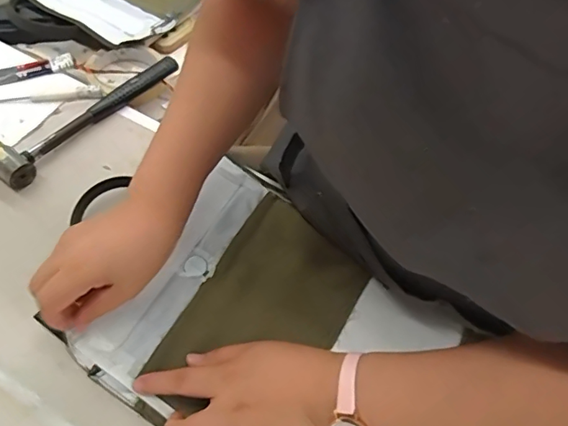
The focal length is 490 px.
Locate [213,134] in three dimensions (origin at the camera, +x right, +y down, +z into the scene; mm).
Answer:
(-57, -62, 383)

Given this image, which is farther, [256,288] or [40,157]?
[40,157]

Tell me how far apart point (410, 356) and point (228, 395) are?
12.9 centimetres

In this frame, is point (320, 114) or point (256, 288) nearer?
point (320, 114)

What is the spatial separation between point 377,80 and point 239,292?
0.249 meters

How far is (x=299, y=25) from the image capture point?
240mm

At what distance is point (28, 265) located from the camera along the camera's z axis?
42.2 centimetres

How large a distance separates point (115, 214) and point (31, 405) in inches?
6.38

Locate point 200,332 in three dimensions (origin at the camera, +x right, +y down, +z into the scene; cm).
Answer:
(-7.0, 9.9, 40.1)

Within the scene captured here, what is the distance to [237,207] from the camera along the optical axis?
47.2 centimetres

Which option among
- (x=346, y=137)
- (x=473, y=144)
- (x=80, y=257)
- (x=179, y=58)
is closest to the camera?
(x=473, y=144)

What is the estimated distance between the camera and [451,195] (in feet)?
0.796

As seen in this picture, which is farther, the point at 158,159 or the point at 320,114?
the point at 158,159

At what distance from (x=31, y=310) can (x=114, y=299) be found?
9.5cm

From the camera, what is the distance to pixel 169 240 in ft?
1.234

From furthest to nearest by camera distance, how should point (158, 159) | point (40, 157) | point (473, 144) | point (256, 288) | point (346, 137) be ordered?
1. point (40, 157)
2. point (256, 288)
3. point (158, 159)
4. point (346, 137)
5. point (473, 144)

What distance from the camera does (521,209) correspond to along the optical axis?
0.741ft

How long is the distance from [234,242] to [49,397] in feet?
0.655

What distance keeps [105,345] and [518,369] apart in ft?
0.954

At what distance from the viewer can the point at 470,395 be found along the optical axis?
11.56 inches

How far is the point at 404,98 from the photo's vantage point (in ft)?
0.736

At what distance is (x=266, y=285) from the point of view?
43.1 centimetres

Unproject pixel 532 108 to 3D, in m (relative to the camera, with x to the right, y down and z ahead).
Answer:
(0.091, -0.039, 0.196)
